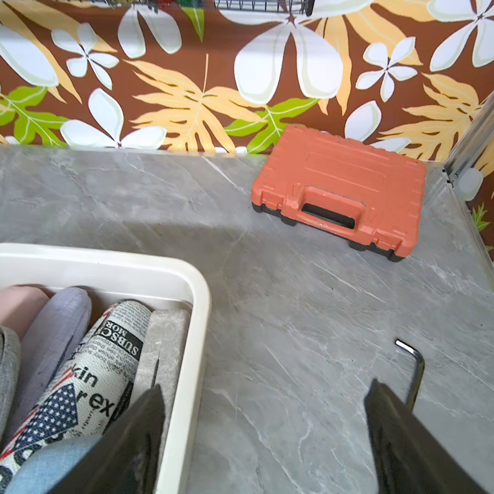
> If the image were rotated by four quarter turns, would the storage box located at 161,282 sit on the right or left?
Left
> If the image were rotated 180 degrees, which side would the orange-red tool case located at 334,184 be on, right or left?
Left
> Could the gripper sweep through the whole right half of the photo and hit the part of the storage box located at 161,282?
No
